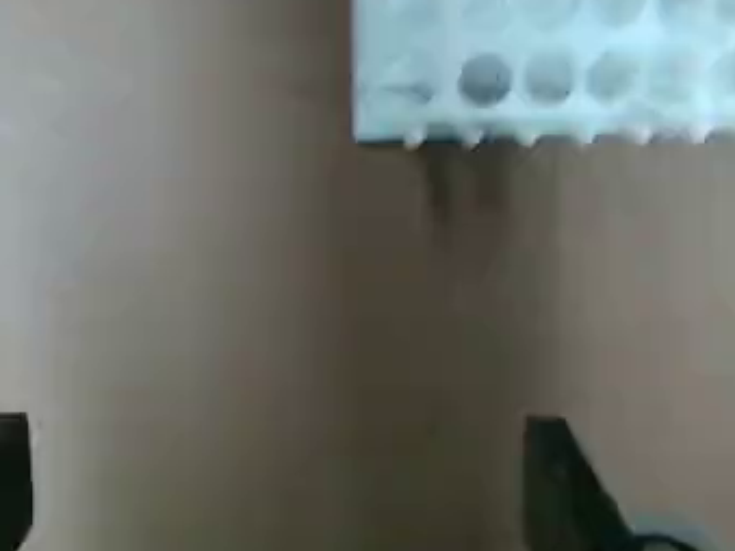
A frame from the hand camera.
the rack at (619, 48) offset left or right of the jaws (mm): right 132
TCP to the rack along tool axis (mm): 223
